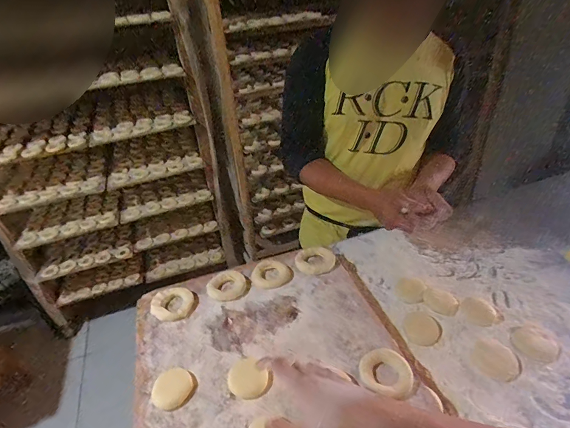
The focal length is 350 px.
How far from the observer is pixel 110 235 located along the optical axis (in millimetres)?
1758

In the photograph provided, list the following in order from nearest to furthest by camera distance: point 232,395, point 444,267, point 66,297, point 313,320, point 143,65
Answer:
point 232,395
point 313,320
point 444,267
point 143,65
point 66,297

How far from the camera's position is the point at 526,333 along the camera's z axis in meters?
0.64

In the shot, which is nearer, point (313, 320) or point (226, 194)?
point (313, 320)

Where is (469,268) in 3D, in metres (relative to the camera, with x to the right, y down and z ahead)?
(0.420, 0.124, 0.801)

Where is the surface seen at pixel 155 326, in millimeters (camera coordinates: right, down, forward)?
(-243, 211, 660)

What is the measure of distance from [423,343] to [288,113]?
0.66 m

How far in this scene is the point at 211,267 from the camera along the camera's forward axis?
6.503 ft

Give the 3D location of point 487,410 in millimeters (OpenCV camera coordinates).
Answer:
(307, 297, 534)

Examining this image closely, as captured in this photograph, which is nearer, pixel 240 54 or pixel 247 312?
pixel 247 312

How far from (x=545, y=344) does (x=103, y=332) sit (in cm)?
186.2

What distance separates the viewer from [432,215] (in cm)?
76.0

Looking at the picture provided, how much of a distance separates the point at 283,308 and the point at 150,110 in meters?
1.23

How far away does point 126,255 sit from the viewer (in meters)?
1.69

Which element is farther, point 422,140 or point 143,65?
point 143,65

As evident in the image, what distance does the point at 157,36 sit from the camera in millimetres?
1302

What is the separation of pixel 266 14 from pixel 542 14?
108.6cm

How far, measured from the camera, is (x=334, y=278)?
731mm

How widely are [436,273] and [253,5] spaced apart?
1.05m

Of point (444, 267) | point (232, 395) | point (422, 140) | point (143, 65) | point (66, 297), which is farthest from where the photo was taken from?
point (66, 297)

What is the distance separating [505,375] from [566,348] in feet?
0.45

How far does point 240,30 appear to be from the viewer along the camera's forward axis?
1.31 metres

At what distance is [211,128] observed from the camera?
1.51 metres
